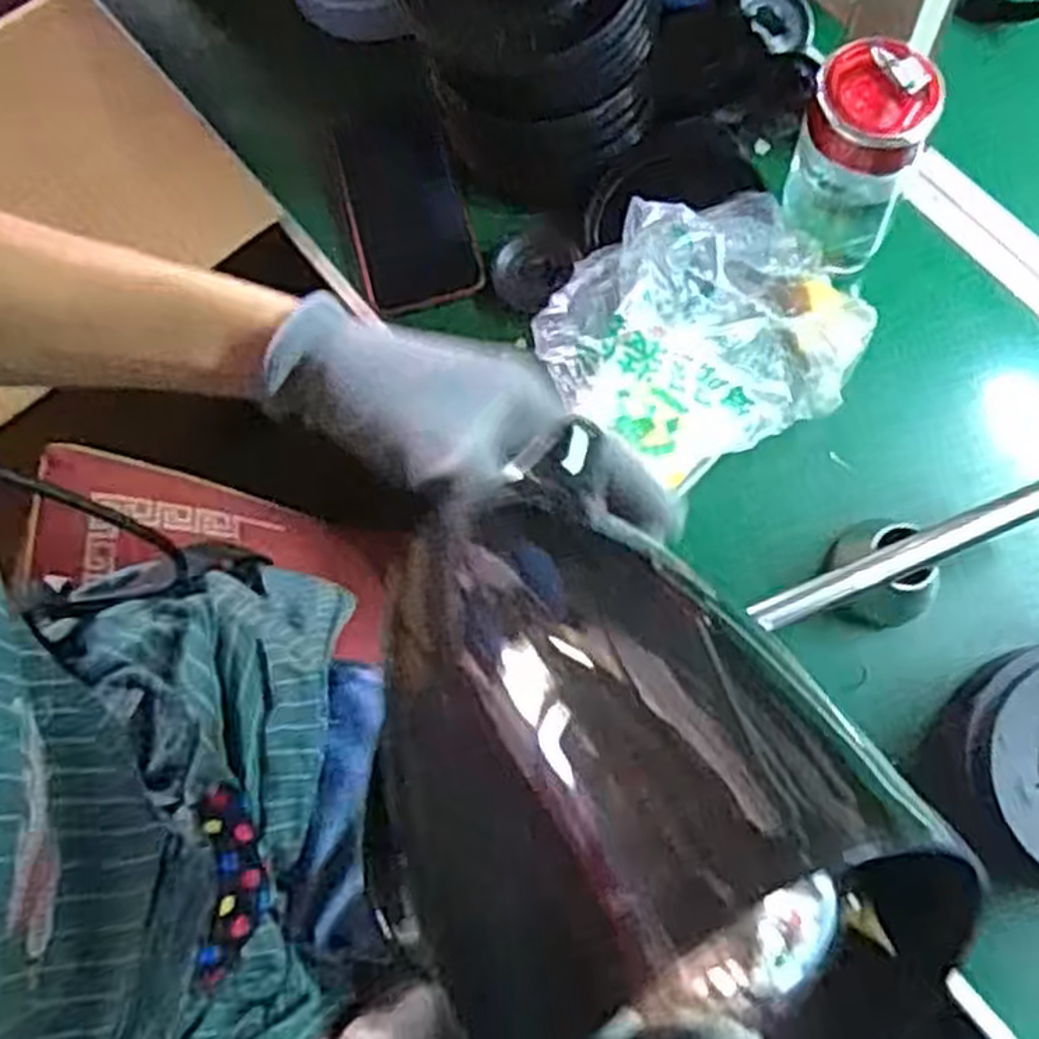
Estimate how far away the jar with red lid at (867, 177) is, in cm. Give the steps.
Endpoints: (926, 54), (827, 271)
Physical size ≈ 13.9 cm
Apparent size = √((926 - 827)² + (271 - 54)²) = 239 px
Focal length ≈ 1010 px
Distance = focal length × physical size / apparent size = 1010 × 13.9 / 239 = 58.7 cm
